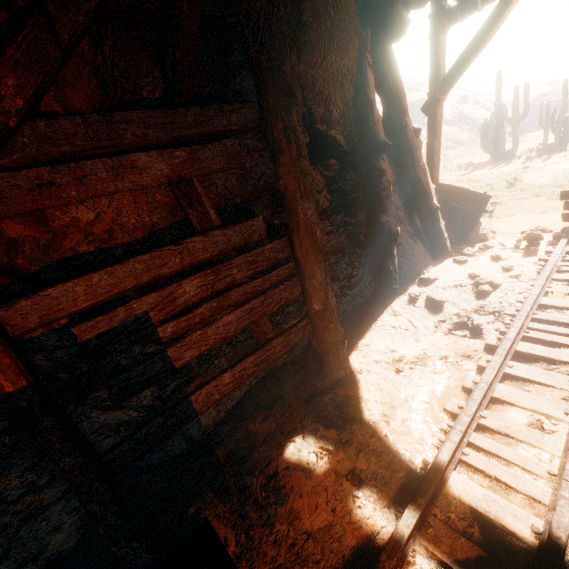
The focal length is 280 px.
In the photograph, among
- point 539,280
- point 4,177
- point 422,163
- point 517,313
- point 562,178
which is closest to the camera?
point 4,177

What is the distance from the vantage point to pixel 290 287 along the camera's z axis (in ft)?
10.6

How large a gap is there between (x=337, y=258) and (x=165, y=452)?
3.43 m

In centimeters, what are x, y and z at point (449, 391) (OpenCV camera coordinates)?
(179, 116, 308)

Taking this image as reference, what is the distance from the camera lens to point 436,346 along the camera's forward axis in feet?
12.5

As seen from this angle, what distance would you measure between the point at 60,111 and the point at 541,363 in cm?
491

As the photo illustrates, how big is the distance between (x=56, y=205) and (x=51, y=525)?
2.94 metres

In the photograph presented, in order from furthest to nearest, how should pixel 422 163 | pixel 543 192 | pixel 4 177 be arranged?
pixel 543 192 > pixel 422 163 > pixel 4 177

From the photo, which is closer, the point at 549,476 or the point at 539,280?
the point at 549,476

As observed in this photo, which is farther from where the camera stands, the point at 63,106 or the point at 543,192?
the point at 543,192

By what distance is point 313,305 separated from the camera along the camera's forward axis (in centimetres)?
316

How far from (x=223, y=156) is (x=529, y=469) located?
141 inches

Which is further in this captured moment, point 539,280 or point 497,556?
point 539,280

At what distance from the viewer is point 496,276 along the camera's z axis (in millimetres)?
4871

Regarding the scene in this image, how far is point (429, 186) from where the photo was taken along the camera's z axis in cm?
513

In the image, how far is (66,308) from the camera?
1939 millimetres

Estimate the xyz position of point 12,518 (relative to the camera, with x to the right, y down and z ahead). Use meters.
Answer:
(-2.34, 2.01, 2.45)

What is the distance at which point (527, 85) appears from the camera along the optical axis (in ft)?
60.8

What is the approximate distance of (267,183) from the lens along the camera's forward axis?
3.34 metres

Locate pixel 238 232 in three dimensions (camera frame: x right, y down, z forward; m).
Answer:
(-0.44, -0.49, 2.71)

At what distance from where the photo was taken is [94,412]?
2830 millimetres

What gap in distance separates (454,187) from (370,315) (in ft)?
12.8

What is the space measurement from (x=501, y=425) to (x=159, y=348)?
3353 millimetres
